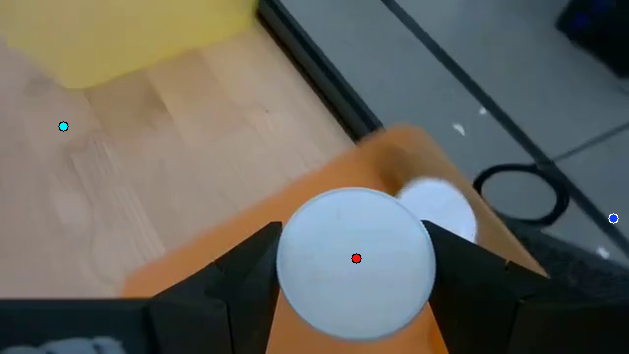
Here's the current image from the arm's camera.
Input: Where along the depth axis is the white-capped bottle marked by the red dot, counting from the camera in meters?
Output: 0.090 meters
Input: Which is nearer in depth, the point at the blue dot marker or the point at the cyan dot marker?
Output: The point at the cyan dot marker
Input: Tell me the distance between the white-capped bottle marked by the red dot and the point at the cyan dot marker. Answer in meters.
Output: 0.248 meters
